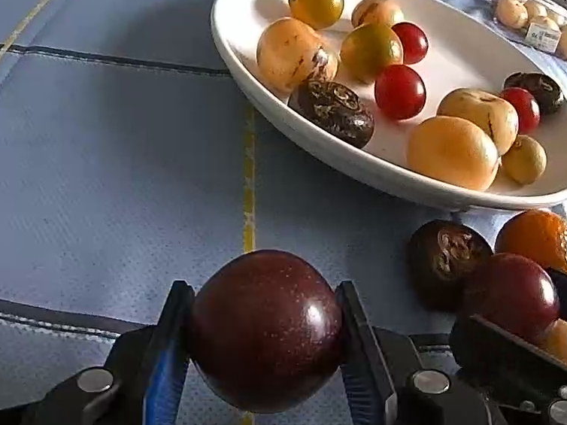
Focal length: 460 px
Quick one: is the dark brown fruit at x=264, y=328 under 81 mm wide? Reply YES or NO. Answer: YES
Give me the width of the cherry tomato at x=398, y=86, please. Use millimeters. Roughly is fine. Answer: 29 mm
How far off is the cherry tomato at x=398, y=86 from whoever took this picture (millimeters)? Roughly is fine. Answer: 241 mm
Depth estimate for the dark brown fruit at x=264, y=328, please. Use millimeters. Roughly is fine. Answer: 92 mm
